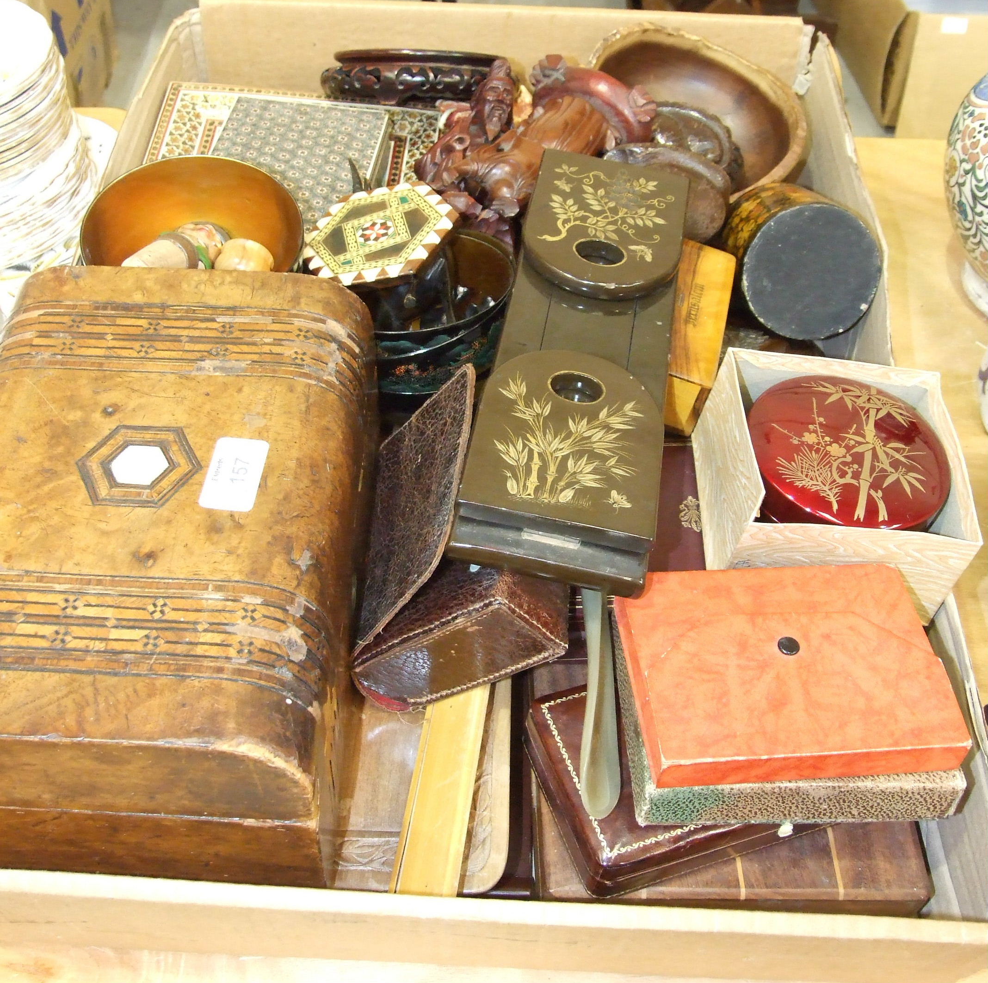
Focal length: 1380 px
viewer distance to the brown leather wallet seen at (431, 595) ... 86 cm.
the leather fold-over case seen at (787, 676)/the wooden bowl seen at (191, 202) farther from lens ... The wooden bowl.
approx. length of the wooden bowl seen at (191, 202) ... 17 cm.
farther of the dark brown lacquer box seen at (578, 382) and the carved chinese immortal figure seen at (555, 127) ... The carved chinese immortal figure.
